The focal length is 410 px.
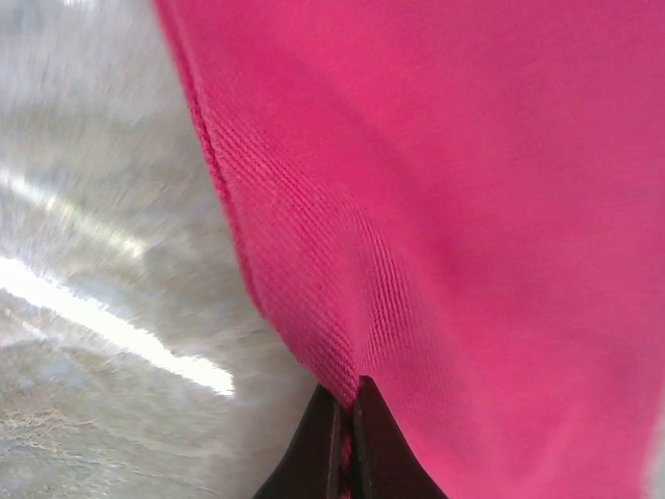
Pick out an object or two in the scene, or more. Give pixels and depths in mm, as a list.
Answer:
- fabric [468,208]: 130 mm

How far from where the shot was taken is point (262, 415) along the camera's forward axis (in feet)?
0.450

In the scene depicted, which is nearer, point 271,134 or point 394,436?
point 394,436

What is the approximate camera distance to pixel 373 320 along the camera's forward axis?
0.112 metres

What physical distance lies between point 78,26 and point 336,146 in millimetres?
72

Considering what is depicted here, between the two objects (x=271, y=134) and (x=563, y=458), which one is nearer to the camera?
(x=271, y=134)

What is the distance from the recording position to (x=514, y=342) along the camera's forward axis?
0.143 meters

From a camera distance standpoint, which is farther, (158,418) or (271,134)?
(158,418)

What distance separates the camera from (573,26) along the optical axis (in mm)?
130

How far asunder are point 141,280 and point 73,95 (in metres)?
0.052

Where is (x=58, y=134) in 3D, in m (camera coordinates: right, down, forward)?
(-0.074, -0.031, 0.107)

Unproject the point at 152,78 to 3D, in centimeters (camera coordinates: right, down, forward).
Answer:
(-5.0, -4.7, 10.9)

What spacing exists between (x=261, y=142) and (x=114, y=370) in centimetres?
8.1

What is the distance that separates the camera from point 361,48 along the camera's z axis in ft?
0.371

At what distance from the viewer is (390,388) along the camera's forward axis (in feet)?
0.392

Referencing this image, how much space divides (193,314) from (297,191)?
0.170ft

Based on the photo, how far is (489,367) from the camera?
14.0 centimetres

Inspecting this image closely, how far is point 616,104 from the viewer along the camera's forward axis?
13.6 centimetres
